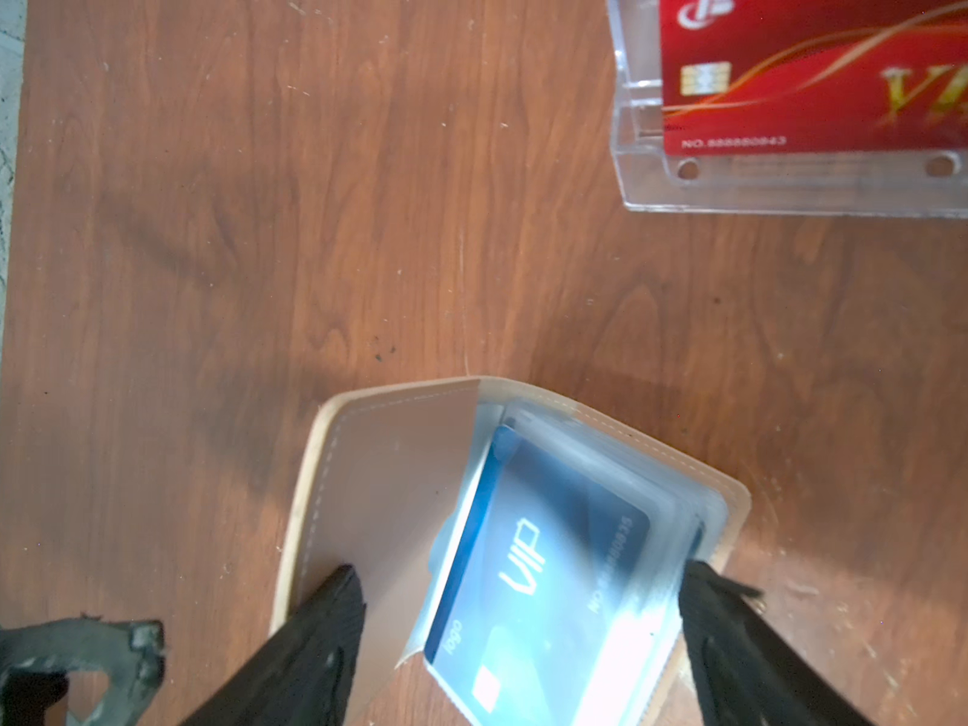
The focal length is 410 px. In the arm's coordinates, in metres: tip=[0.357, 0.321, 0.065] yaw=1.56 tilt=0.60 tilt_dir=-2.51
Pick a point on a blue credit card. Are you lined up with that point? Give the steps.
Blue credit card: pixel (554, 538)
Where the gripper would land if lowered straight down: (566, 537)
Gap right in the image ~ -0.003 m
Gap up in the image ~ -0.001 m
Image right, in the arm's axes = (cos(yaw), sin(yaw)) = (cos(1.56), sin(1.56)) = (0.011, 1.000)
Image up, in the arm's axes = (-sin(yaw), cos(yaw)) = (-1.000, 0.011)
Move = gap right * image right + gap up * image up = -0.003 * (0.011, 1.000) + (-0.001) * (-1.000, 0.011) = (0.001, -0.003) m
New position = tip + move = (0.357, 0.321) + (0.001, -0.003) = (0.358, 0.318) m
Distance to move = sqrt(0.001**2 + (-0.003)**2) = 0.003 m
Lined up (within 0.02 m)? 0.003 < 0.02, so yes
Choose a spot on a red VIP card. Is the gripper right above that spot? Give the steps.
Red VIP card: pixel (780, 74)
Where the gripper would land if lowered straight down: (566, 537)
Gap right in the image ~ 0.055 m
Gap up in the image ~ 0.113 m
Image right, in the arm's axes = (cos(yaw), sin(yaw)) = (cos(1.56), sin(1.56)) = (0.011, 1.000)
Image up, in the arm's axes = (-sin(yaw), cos(yaw)) = (-1.000, 0.011)
Move = gap right * image right + gap up * image up = 0.055 * (0.011, 1.000) + 0.113 * (-1.000, 0.011) = (-0.112, 0.056) m
New position = tip + move = (0.357, 0.321) + (-0.112, 0.056) = (0.245, 0.377) m
Distance to move = sqrt((-0.112)**2 + 0.056**2) = 0.125 m
Lined up (within 0.02 m)? 0.125 >= 0.02, so no
